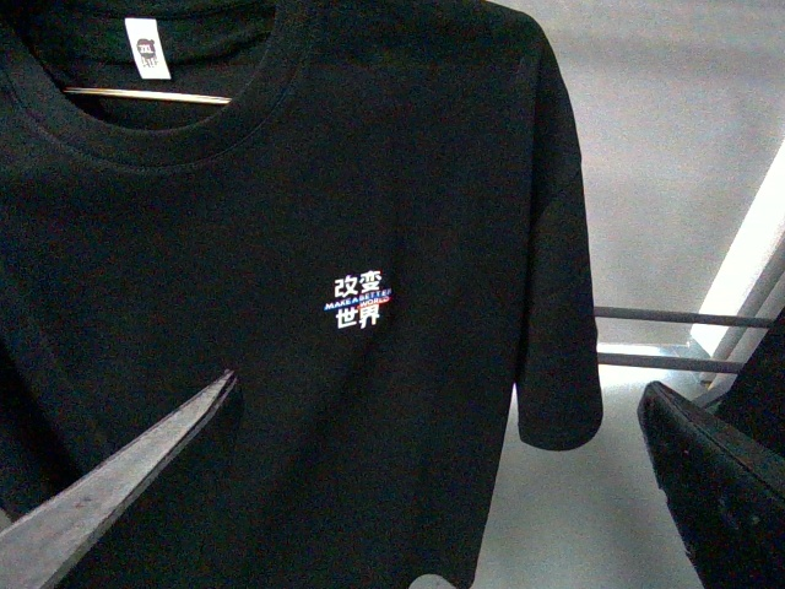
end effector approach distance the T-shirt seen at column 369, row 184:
21.5 cm
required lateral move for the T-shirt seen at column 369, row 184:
Left
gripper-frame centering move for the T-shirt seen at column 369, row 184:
Left: 2.4 cm / down: 2.1 cm
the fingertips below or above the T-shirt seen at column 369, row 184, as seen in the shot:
Below
